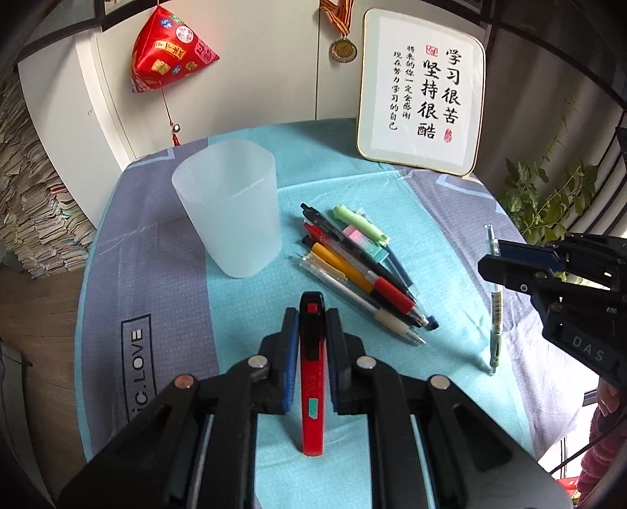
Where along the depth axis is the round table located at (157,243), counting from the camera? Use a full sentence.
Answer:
The distance from the camera to the round table located at (157,243) comes out to 0.225 meters.
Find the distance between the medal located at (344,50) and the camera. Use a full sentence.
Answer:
The medal located at (344,50) is at a depth of 0.412 meters.
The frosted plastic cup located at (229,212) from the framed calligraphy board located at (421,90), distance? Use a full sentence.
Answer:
Between the frosted plastic cup located at (229,212) and the framed calligraphy board located at (421,90), the distance is 0.304 meters.
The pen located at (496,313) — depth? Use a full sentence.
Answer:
The distance from the camera to the pen located at (496,313) is 0.137 meters.
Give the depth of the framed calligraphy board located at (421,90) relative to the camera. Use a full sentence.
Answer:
The camera sees the framed calligraphy board located at (421,90) at a depth of 0.250 meters.
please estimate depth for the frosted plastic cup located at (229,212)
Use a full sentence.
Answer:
From the lens, the frosted plastic cup located at (229,212) is about 0.141 meters away.
